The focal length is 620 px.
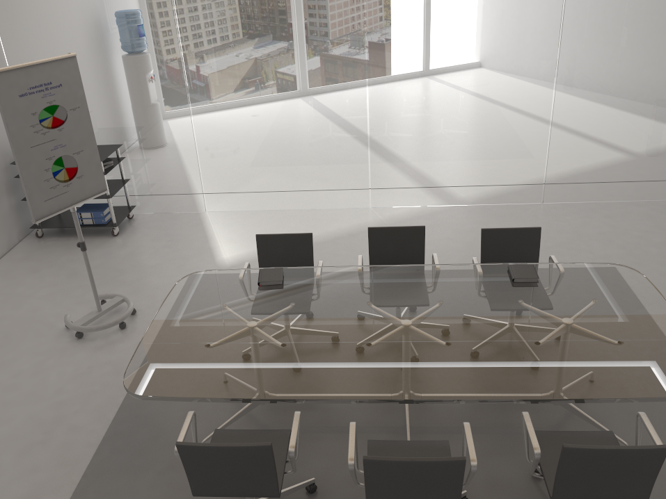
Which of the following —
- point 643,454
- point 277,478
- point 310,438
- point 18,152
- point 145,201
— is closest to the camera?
point 643,454

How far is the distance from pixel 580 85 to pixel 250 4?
3.36 meters

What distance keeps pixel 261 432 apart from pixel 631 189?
5.21m

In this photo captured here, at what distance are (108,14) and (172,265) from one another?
8.57ft

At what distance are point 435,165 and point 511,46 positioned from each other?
4.56 ft

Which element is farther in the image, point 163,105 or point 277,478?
point 163,105

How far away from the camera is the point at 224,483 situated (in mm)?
2798

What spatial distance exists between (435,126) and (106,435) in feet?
14.3

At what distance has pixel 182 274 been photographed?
5.75 metres

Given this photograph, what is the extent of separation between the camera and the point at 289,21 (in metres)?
6.09

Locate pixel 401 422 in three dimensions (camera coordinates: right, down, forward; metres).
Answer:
(0.43, 1.08, 3.84)

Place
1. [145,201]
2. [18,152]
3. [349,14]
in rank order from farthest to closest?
[145,201] → [349,14] → [18,152]

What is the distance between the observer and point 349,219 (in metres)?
6.68

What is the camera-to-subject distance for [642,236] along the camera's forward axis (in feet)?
19.5

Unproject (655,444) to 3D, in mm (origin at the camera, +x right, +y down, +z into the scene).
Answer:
(1429, 864, 2736)

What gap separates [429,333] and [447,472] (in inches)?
39.5

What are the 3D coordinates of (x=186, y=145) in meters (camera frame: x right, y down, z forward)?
(-1.59, -1.13, 6.73)

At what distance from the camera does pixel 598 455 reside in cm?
254

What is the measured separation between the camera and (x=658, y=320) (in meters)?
3.44

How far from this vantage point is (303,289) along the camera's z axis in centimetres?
395

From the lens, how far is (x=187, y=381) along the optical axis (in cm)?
316

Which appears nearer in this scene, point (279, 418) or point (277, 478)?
point (277, 478)

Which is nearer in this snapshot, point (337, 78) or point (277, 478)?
point (277, 478)
